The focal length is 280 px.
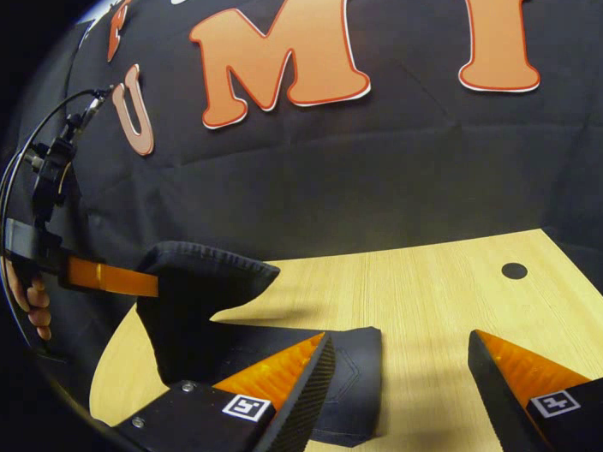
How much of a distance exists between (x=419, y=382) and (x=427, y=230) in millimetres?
381

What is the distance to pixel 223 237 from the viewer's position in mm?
752

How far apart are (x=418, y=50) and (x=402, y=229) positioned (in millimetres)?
426

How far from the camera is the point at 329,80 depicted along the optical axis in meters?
0.42

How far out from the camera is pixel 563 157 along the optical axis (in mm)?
360

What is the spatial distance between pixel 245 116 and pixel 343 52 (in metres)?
0.23

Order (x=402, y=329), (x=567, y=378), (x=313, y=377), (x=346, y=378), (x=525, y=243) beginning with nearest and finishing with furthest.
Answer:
(x=567, y=378)
(x=313, y=377)
(x=346, y=378)
(x=402, y=329)
(x=525, y=243)

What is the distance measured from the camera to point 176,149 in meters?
0.62

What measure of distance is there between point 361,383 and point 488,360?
26.6 centimetres

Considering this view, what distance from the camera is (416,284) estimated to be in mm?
491

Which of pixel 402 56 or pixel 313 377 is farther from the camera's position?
pixel 402 56

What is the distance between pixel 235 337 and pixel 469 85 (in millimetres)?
682

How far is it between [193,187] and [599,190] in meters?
1.02

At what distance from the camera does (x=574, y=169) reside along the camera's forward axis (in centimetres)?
36.4

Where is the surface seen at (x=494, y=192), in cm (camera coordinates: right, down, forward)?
(39.3, -8.3, 46.3)

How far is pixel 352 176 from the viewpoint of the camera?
1.741ft

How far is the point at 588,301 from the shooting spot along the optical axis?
264 millimetres

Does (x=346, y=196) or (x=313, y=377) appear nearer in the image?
(x=313, y=377)

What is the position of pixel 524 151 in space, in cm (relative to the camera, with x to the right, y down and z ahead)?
(42.0, -17.4, 38.6)

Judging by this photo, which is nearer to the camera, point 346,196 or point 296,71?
point 296,71

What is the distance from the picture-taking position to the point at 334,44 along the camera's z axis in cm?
37.8

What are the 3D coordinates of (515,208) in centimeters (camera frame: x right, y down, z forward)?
(46.5, -4.6, 47.3)

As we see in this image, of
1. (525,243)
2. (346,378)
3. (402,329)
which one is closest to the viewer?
(346,378)
